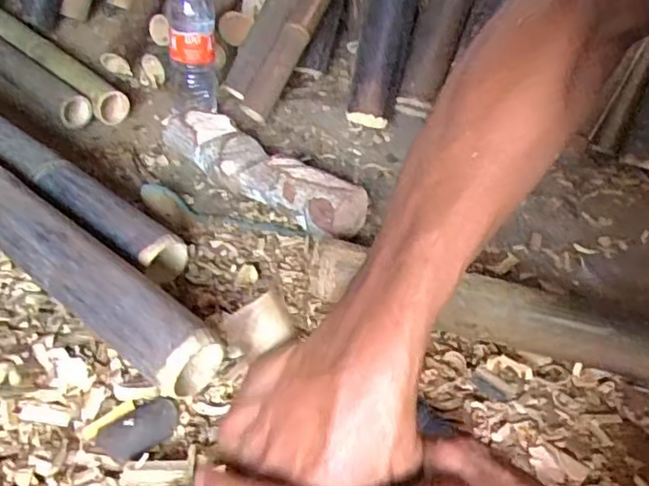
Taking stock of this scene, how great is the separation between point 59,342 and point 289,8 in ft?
2.080

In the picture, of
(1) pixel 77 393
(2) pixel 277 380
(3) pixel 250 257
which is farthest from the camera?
(3) pixel 250 257

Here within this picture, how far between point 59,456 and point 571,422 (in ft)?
1.443

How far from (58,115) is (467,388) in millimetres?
679

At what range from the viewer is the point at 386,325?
27.3 centimetres

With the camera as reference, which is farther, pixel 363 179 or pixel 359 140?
pixel 359 140

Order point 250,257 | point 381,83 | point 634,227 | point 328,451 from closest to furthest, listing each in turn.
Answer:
point 328,451
point 250,257
point 634,227
point 381,83

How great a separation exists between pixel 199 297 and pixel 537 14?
43.8cm

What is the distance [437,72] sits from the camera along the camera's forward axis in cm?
93.2

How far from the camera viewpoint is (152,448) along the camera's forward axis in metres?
0.511

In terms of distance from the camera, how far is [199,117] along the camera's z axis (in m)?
0.832

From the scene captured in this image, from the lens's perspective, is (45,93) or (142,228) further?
(45,93)

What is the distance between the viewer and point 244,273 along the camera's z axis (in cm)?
67.0

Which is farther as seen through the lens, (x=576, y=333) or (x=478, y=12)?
(x=478, y=12)

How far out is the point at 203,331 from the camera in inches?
20.72

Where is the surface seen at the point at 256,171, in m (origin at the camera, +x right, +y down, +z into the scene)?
(-0.083, -0.087, 0.744)

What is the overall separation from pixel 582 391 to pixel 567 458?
80mm

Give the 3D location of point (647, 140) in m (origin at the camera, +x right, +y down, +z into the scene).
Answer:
(0.452, -0.143, 0.864)

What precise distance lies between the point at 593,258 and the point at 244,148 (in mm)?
449

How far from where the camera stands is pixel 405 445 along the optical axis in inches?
10.83

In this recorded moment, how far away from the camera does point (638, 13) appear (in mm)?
303

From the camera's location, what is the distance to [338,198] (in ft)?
2.267

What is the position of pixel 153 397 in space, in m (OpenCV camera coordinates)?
(-0.152, 0.137, 0.541)
